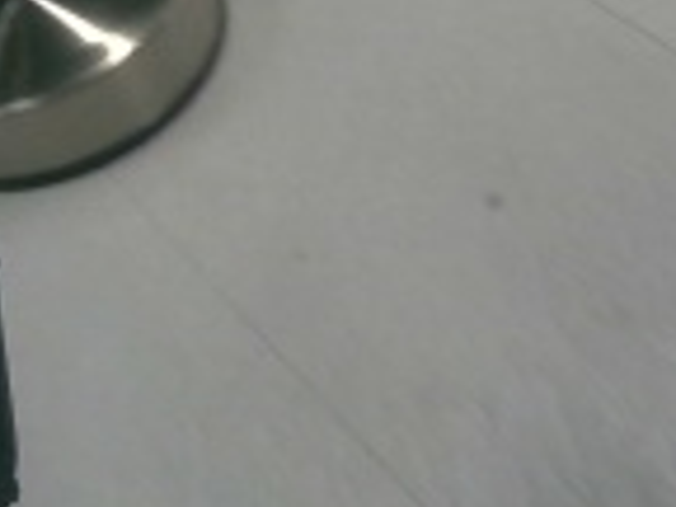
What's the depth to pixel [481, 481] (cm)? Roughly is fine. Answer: 15
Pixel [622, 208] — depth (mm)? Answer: 170
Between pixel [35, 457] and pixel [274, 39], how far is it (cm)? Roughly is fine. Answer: 9
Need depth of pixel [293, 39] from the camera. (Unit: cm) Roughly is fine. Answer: 21
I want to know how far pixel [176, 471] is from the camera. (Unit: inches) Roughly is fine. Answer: 6
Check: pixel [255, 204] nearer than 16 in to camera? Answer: Yes
